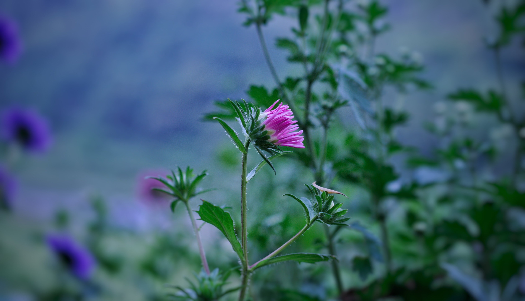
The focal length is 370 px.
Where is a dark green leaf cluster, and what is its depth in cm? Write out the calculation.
Position in the image: (322, 208)
Endpoints: (284, 194), (346, 220)
Apparent size = sqrt((346 - 284)^2 + (220 - 194)^2) = 67 px
Physical size ≈ 2.9 cm
Depth = focal length * physical size / apparent size = 370 * 2.9 / 67 = 16.0 cm
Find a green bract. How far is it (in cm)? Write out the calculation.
Position in the image: (181, 185)
Endpoints: (153, 189), (212, 188)
Apparent size = sqrt((212 - 153)^2 + (189 - 188)^2) = 59 px
Physical size ≈ 3.1 cm
Depth = focal length * physical size / apparent size = 370 * 3.1 / 59 = 19.4 cm
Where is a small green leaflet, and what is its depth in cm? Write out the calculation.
Position in the image: (297, 258)
Endpoints: (253, 268), (335, 257)
Apparent size = sqrt((335 - 253)^2 + (268 - 257)^2) = 83 px
Physical size ≈ 3.9 cm
Depth = focal length * physical size / apparent size = 370 * 3.9 / 83 = 17.4 cm
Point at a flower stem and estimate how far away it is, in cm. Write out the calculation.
Position in the image: (198, 239)
Endpoints: (187, 201), (208, 274)
Apparent size = sqrt((208 - 187)^2 + (274 - 201)^2) = 76 px
Physical size ≈ 4.0 cm
Depth = focal length * physical size / apparent size = 370 * 4.0 / 76 = 19.5 cm
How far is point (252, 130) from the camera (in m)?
0.158
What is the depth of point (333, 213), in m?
0.160
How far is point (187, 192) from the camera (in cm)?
19.2
